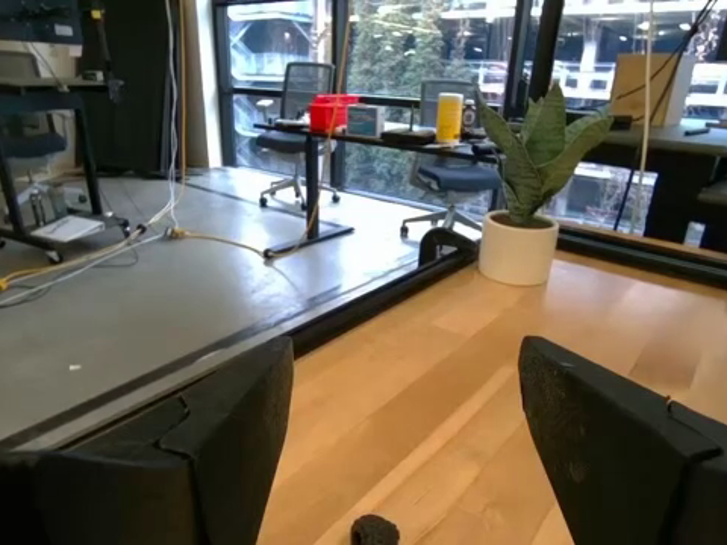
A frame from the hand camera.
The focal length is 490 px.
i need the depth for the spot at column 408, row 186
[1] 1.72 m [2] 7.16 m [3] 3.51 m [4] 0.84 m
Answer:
3
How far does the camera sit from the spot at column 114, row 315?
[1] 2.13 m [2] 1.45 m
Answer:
1
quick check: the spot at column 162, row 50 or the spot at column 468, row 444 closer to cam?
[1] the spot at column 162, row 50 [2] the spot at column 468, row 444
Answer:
2
